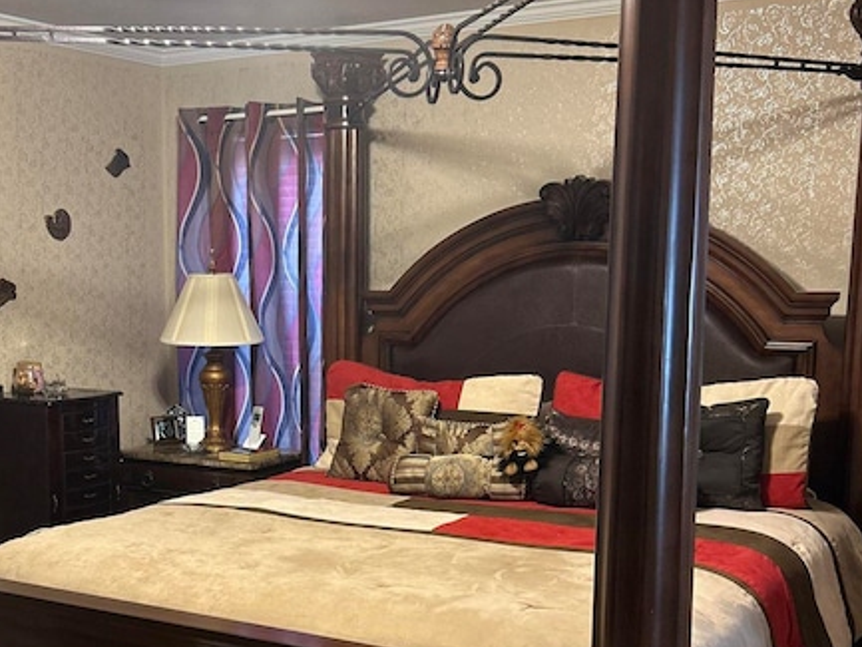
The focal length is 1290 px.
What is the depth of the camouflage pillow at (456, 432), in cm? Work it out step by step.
Opposite edges: (421, 431), (496, 436)
Real size ≈ 26.1 cm
Size in the image = sqrt((496 - 421)^2 + (436 - 431)^2) = 75 px
Distance = focal length * real size / size in the image = 1290 * 26.1 / 75 = 448.9 cm
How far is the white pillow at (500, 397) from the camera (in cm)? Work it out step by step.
Opposite edges: (460, 392), (542, 395)
Real size ≈ 30.0 cm
Size in the image = sqrt((542 - 460)^2 + (395 - 392)^2) = 82 px
Distance = focal length * real size / size in the image = 1290 * 30.0 / 82 = 472.0 cm
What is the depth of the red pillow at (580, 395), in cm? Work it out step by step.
Opposite edges: (552, 396), (602, 396)
Real size ≈ 17.7 cm
Size in the image = 602 - 552 = 50 px
Distance = focal length * real size / size in the image = 1290 * 17.7 / 50 = 456.7 cm
